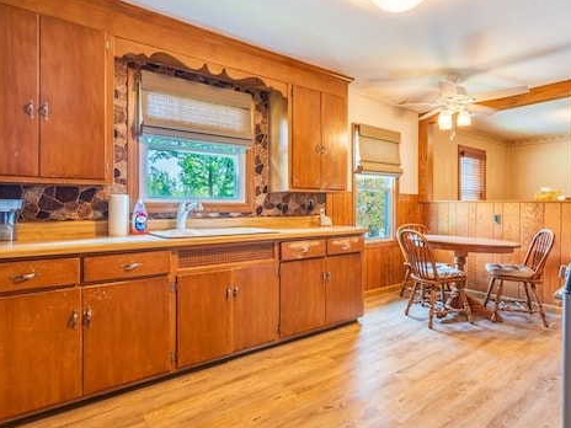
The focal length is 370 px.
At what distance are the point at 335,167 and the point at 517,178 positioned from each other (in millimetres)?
5244

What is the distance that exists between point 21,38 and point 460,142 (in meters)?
5.88

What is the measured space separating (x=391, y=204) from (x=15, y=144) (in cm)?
392

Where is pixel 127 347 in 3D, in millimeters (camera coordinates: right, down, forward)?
(-925, 789, 2252)

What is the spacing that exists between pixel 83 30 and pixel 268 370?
2477mm

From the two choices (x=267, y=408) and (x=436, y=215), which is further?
(x=436, y=215)

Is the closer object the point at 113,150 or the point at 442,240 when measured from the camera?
the point at 113,150

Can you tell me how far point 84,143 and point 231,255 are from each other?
1.17 m

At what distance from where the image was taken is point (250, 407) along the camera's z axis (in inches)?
82.2

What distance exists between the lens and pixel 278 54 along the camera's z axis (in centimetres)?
324

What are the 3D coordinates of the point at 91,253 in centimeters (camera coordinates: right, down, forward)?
(-107, 22, 214)

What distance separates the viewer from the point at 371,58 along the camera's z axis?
3.36 metres

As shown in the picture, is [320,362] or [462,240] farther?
[462,240]

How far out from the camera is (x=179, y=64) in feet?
9.29

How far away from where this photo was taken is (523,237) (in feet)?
13.5

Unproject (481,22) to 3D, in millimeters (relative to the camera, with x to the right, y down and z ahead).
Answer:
(1432, -1391, 2637)

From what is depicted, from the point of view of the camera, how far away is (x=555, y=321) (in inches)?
136

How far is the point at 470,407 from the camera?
6.58 feet

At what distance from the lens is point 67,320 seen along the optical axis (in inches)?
81.4

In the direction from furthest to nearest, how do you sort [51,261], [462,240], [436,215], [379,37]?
1. [436,215]
2. [462,240]
3. [379,37]
4. [51,261]

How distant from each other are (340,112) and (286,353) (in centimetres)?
232

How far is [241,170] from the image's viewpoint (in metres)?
3.45

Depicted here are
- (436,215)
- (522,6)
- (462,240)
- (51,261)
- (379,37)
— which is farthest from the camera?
(436,215)
